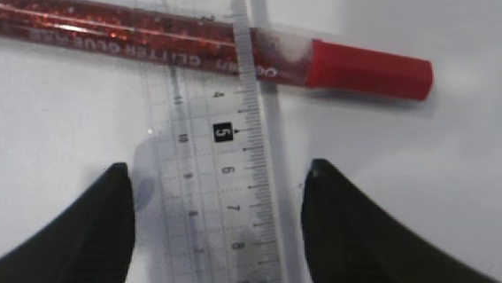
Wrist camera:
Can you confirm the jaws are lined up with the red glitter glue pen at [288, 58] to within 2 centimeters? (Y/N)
N.
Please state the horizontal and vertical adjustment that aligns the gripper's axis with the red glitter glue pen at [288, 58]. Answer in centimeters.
Right: 2.0 centimeters; up: 3.0 centimeters.
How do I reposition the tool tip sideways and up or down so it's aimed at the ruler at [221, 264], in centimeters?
Right: 0.1 centimeters; down: 2.2 centimeters.
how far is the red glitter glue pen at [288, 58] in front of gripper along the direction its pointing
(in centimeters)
0.9 centimeters.
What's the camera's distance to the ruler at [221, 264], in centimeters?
12.0 centimeters.
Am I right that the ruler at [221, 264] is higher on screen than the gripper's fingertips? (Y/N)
N.
